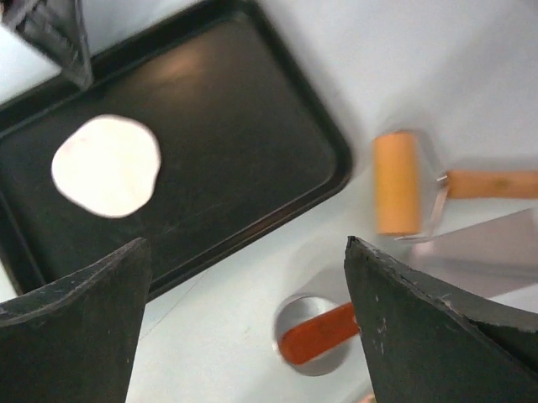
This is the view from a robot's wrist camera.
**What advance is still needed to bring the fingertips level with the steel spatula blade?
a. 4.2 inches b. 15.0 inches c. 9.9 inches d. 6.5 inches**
a. 4.2 inches

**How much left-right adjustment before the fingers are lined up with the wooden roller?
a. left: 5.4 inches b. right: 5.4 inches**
b. right: 5.4 inches

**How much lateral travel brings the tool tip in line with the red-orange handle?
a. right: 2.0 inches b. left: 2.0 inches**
a. right: 2.0 inches

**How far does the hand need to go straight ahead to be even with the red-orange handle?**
0.4 inches.

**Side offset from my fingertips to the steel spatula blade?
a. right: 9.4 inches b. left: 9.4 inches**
a. right: 9.4 inches

